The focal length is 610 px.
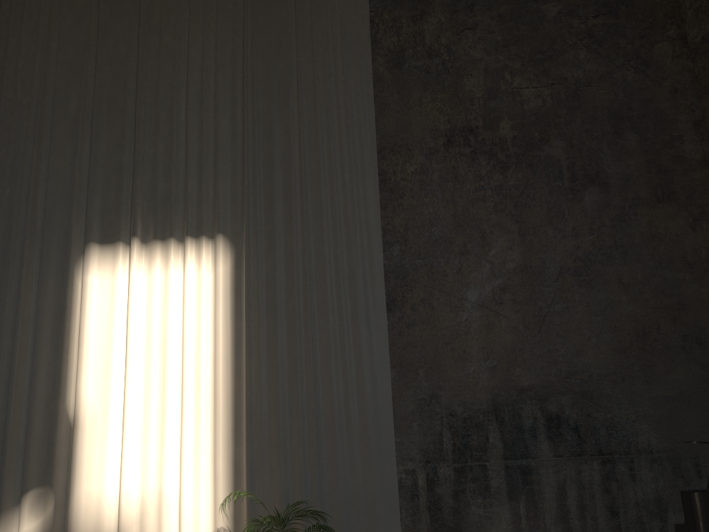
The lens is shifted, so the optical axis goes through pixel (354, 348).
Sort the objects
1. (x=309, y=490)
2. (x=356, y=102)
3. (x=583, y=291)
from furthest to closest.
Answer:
(x=356, y=102), (x=583, y=291), (x=309, y=490)

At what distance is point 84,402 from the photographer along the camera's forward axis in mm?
6882

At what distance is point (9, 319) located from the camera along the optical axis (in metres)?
7.22

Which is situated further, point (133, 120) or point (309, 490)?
point (133, 120)

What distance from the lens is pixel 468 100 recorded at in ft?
25.0

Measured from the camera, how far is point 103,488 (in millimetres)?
6651

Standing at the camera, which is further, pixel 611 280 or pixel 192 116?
pixel 192 116

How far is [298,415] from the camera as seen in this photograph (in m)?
6.65

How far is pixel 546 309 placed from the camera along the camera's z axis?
22.7 feet

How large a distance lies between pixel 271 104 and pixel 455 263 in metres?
3.06

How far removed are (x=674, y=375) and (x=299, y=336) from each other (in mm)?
4155

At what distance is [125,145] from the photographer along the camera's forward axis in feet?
25.1

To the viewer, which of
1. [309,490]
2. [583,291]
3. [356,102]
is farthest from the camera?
[356,102]

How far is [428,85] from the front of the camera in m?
7.71

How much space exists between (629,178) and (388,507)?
477 centimetres

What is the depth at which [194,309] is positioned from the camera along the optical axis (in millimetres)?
7088

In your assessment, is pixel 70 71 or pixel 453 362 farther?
pixel 70 71

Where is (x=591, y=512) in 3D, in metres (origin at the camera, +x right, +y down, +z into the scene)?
(2.49, 1.72, 6.40)

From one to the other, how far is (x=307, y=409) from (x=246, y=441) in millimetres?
740

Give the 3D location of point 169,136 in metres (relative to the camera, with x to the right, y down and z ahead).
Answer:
(-2.31, -2.65, 7.62)

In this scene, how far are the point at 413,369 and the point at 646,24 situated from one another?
5.33 m

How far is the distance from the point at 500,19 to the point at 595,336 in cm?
432

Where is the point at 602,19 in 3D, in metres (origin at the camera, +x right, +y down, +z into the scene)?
(3.16, -4.19, 7.74)
